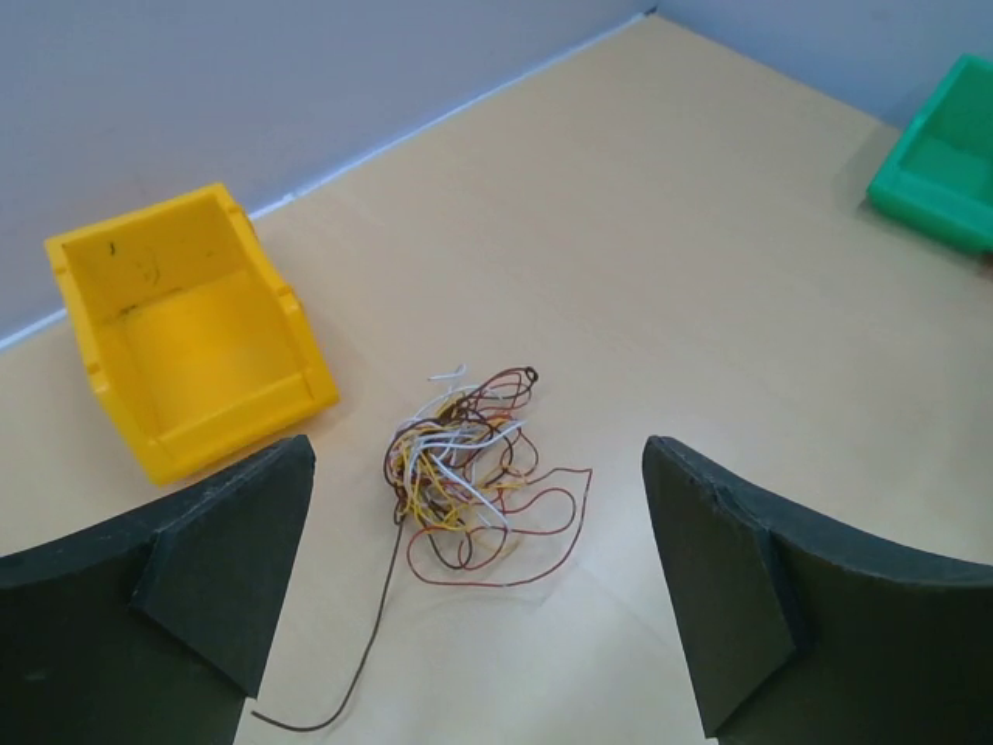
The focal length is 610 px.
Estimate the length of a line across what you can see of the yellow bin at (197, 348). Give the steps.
Physical size ≈ 12.1 cm
Edges: (87, 370), (286, 284)
Size in the image = √((286 − 87)² + (370 − 284)²) = 217 px
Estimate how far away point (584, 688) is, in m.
0.327
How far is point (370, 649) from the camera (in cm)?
33.5
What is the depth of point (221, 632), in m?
0.101
